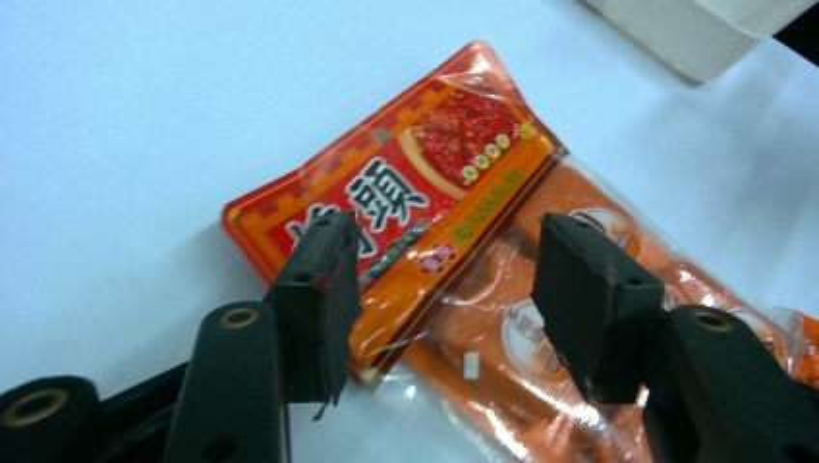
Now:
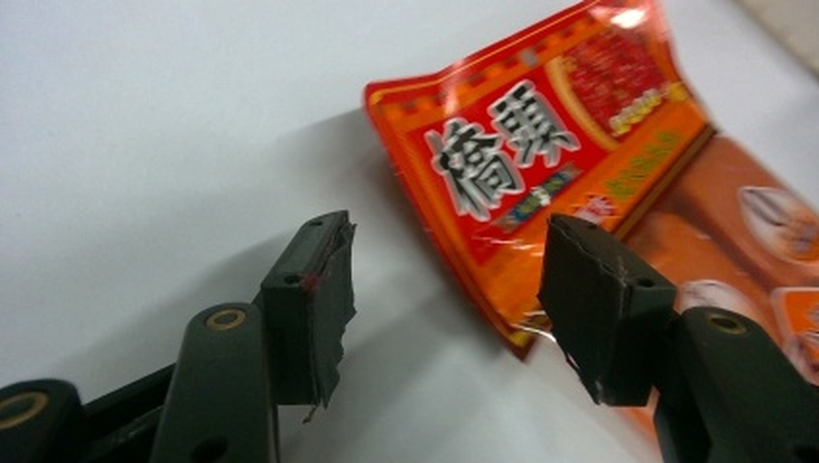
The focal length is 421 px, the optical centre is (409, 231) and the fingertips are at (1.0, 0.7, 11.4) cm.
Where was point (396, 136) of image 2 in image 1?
[255, 238]
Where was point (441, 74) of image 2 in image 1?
[299, 170]
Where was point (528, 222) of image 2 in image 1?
[378, 279]
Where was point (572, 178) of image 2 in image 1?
[421, 232]
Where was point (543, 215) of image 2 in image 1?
[392, 270]
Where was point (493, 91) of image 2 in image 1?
[349, 173]
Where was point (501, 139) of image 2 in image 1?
[357, 212]
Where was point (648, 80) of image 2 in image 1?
[498, 126]
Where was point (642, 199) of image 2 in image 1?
[480, 240]
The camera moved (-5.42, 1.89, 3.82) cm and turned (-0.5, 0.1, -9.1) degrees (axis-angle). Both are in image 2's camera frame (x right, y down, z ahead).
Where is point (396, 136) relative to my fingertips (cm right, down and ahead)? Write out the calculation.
Same point in image 1: (255, 238)
Lens distortion: small
With the camera's turn undone = (255, 238) rotated by (0.5, -0.1, 9.1) degrees = (255, 210)
Disparity in x = 255 - 396 = -141 px
Pixels from centre = 255 - 409 = -154 px
Depth = (focal length * move right - pixels from centre * move ahead) / disparity = (421 * (-5.42) - (-154) * 3.82) / (-141) = (-2281.82 - (-588.28)) / (-141) = -1693.54 / (-141) = 12.0 cm
Right of the camera = (x - centre x) * depth / focal length = (396 - 409) * 12.0 / 421 = -0.4 cm
Down from the camera = (y - centre y) * depth / focal length = (136 - 231) * 12.0 / 421 = -2.7 cm
Offset = (right, down, depth) - fingertips = (-0.4, -2.7, 12.0) - (1.0, 0.7, 11.4) = (-1.4, -3.4, 0.6) cm
Would the fingertips close on that exact spot? no
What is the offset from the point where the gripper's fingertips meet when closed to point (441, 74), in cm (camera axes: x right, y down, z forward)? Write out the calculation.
Same point in image 1: (299, 170)
Lens distortion: small
With the camera's turn undone = (299, 170) rotated by (0.5, -0.1, 9.1) degrees = (309, 150)
Disparity in x = 309 - 441 = -132 px
Pixels from centre = 309 - 409 = -100 px
Depth = (focal length * move right - pixels from centre * move ahead) / disparity = (421 * (-5.42) - (-100) * 3.82) / (-132) = (-2281.82 - (-382)) / (-132) = -1899.82 / (-132) = 14.4 cm
Right of the camera = (x - centre x) * depth / focal length = (441 - 409) * 14.4 / 421 = 1.1 cm
Down from the camera = (y - centre y) * depth / focal length = (74 - 231) * 14.4 / 421 = -5.4 cm
Offset = (right, down, depth) - fingertips = (1.1, -5.4, 14.4) - (1.0, 0.7, 11.4) = (0.1, -6.1, 3.0) cm
Would the fingertips close on that exact spot? no
